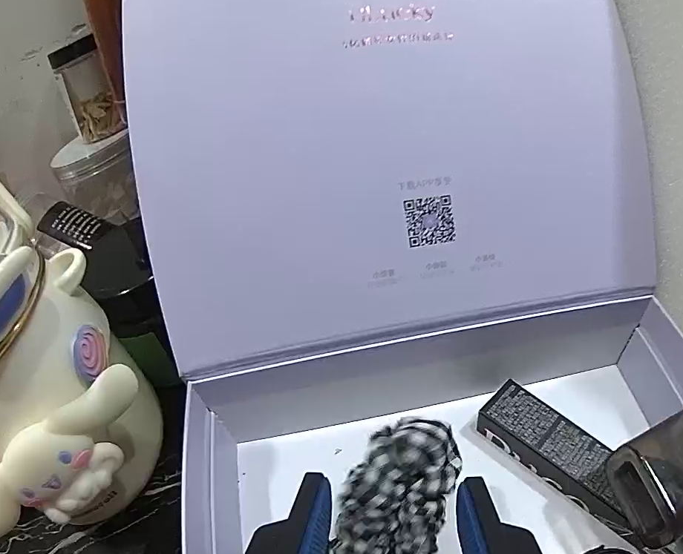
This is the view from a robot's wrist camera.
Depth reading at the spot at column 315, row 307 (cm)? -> around 17.9 cm
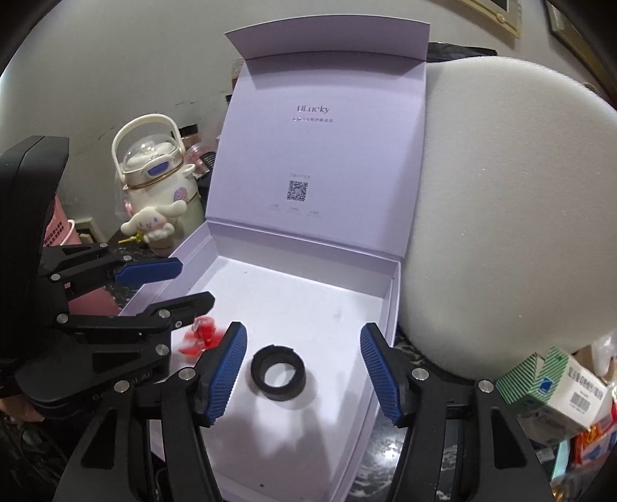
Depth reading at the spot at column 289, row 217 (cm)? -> around 23.1 cm
